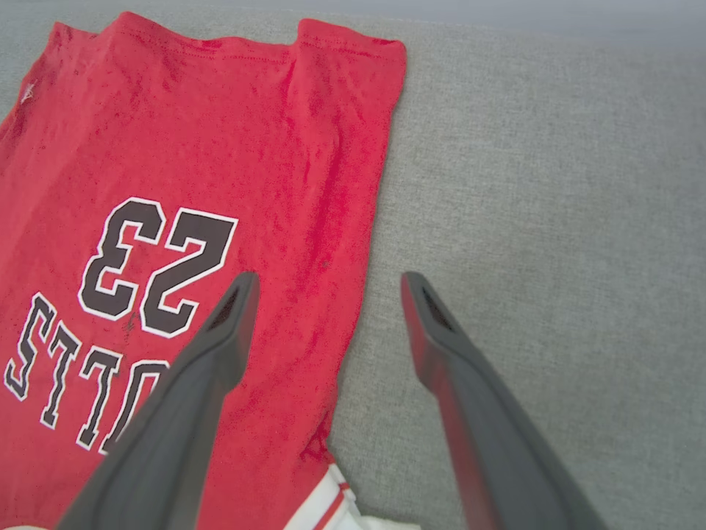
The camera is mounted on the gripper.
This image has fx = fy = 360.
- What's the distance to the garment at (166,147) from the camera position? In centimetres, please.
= 24.6
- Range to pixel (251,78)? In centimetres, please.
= 25.6
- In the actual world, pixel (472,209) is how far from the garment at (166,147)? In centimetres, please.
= 21.3
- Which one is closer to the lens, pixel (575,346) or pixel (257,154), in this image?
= pixel (575,346)
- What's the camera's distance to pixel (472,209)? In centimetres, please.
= 21.8
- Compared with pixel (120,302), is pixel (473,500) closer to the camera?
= yes
